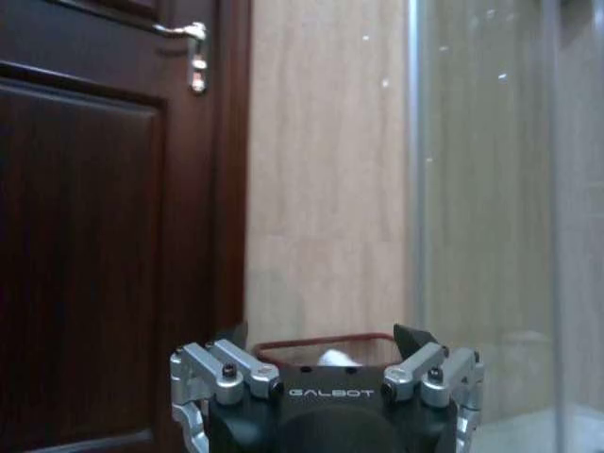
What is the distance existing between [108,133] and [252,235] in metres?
0.40

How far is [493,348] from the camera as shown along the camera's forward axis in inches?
28.33

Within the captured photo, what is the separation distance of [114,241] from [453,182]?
89.6 cm

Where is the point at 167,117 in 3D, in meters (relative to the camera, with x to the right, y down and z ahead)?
(-0.369, -0.221, 0.799)

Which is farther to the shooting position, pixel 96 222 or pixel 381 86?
pixel 381 86

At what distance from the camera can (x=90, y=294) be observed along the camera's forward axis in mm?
718

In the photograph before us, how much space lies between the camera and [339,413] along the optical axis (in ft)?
0.37

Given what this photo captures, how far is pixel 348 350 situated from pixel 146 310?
534mm

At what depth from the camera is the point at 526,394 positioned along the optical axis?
2.120 ft

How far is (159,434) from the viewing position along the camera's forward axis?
762mm

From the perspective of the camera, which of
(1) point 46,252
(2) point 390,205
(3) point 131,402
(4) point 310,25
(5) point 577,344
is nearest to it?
(5) point 577,344

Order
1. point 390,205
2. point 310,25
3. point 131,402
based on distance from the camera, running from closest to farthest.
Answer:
point 131,402 → point 310,25 → point 390,205

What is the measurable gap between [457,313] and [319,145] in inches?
20.06

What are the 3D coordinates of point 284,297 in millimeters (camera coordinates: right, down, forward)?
(-59, 133, 792)

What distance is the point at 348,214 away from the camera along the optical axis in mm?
883

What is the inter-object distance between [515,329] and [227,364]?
74.5 centimetres

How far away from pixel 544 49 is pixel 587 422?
563 mm

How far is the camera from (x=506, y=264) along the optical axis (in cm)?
70.2

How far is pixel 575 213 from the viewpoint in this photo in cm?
59.4

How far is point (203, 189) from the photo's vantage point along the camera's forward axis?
823 millimetres

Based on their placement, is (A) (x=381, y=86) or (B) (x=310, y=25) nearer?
(B) (x=310, y=25)

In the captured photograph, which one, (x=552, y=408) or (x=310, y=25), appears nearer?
(x=552, y=408)

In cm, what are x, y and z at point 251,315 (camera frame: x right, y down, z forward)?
(-13.8, 16.0, 75.4)
